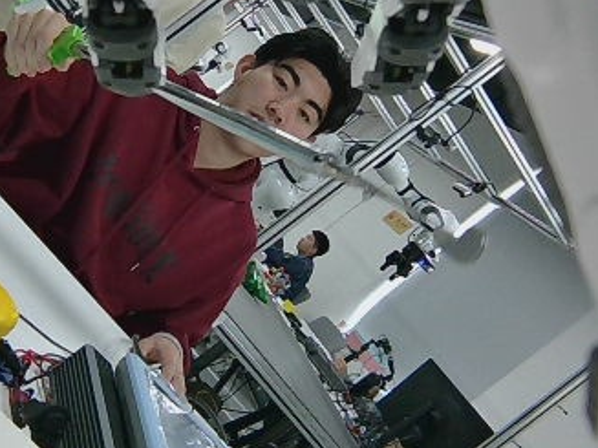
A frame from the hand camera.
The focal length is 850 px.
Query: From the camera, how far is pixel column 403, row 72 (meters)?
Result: It's about 0.22 m away.
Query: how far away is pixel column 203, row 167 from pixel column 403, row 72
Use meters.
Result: That's roughly 1.20 m.
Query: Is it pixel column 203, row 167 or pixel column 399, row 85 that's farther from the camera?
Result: The more distant is pixel column 203, row 167.
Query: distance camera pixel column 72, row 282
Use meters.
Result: 1.24 m, roughly.
